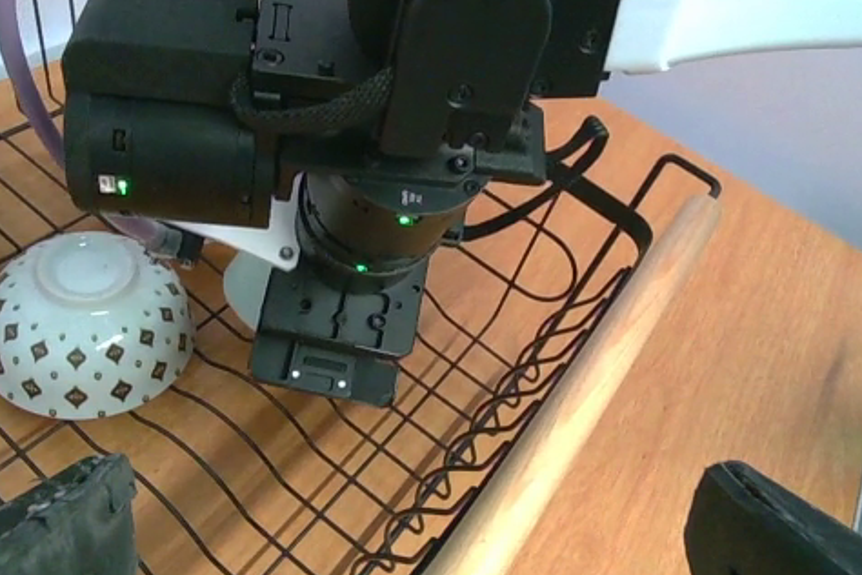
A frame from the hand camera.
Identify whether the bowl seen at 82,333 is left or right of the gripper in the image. left
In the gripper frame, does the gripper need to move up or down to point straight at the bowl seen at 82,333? down
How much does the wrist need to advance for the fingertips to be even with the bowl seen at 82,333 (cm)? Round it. 23 centimeters
